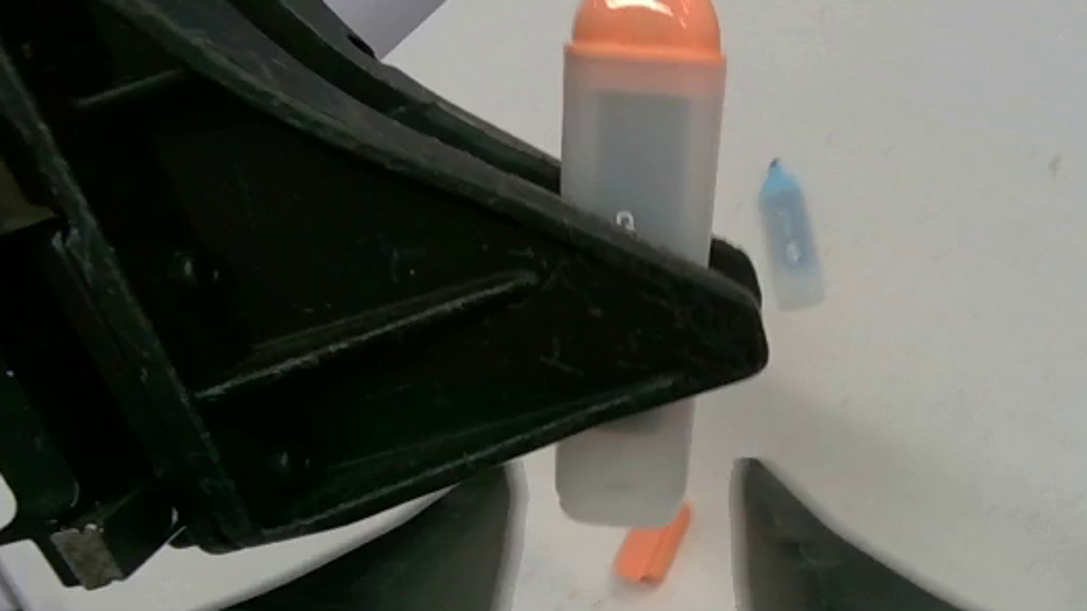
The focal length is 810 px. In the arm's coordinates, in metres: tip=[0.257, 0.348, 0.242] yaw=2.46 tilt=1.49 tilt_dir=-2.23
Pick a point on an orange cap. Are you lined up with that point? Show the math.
Orange cap: pixel (647, 5)
Going straight down, the gripper lands at: (624, 479)
Gap right in the picture ≈ 0.024 m
Gap up in the picture ≈ 0.034 m
Picture right, in the arm's axes = (cos(yaw), sin(yaw)) = (cos(2.46), sin(2.46)) = (-0.777, 0.630)
Picture up, in the arm's axes = (-sin(yaw), cos(yaw)) = (-0.630, -0.777)
Move = gap right · picture right + gap up · picture up = 0.024 · (-0.777, 0.630) + 0.034 · (-0.630, -0.777) = (-0.040, -0.011) m
Target = tip + move = (0.257, 0.348) + (-0.040, -0.011) = (0.217, 0.337) m
Distance to move = √((-0.040)² + (-0.011)²) = 0.041 m
Lined up (within 0.02 m)? 0.041 ≥ 0.02, so no
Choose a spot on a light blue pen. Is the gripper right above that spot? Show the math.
Light blue pen: pixel (798, 278)
Going straight down, the gripper lands at: (624, 479)
Gap right in the picture ≈ 0.024 m
Gap up in the picture ≈ 0.221 m
Picture right, in the arm's axes = (cos(yaw), sin(yaw)) = (cos(2.46), sin(2.46)) = (-0.777, 0.630)
Picture up, in the arm's axes = (-sin(yaw), cos(yaw)) = (-0.630, -0.777)
Move = gap right · picture right + gap up · picture up = 0.024 · (-0.777, 0.630) + 0.221 · (-0.630, -0.777) = (-0.158, -0.157) m
Target = tip + move = (0.257, 0.348) + (-0.158, -0.157) = (0.099, 0.191) m
Distance to move = √((-0.158)² + (-0.157)²) = 0.223 m
Lined up (within 0.02 m)? 0.223 ≥ 0.02, so no
